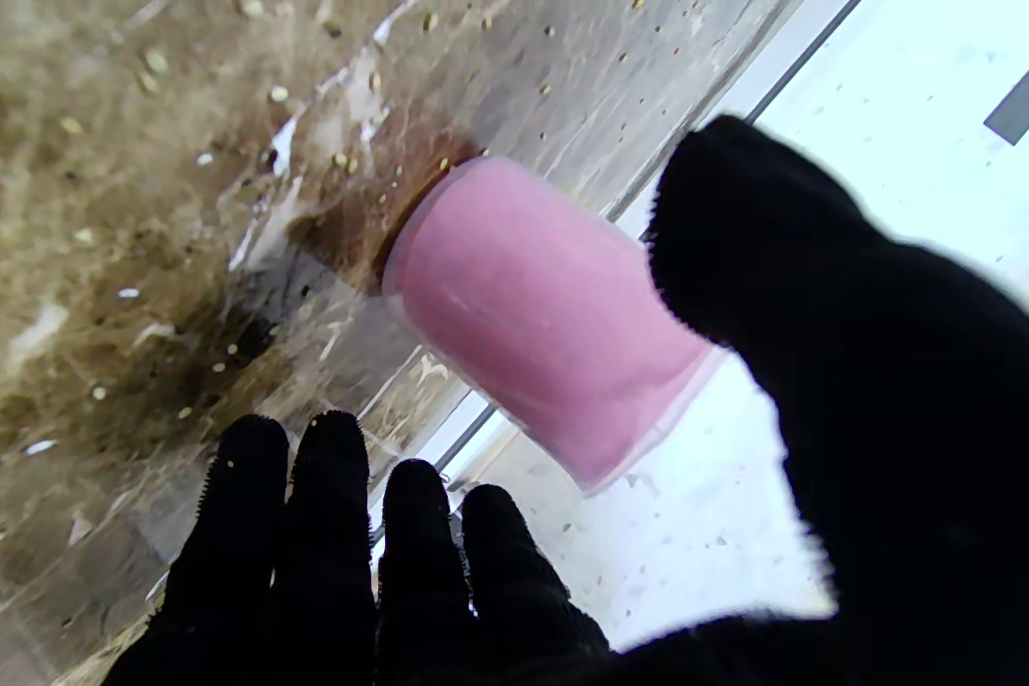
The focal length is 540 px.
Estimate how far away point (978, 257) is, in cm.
47.9
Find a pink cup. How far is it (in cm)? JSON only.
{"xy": [540, 309], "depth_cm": 13.1}
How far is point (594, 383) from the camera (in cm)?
12.6
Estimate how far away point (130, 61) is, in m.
0.065
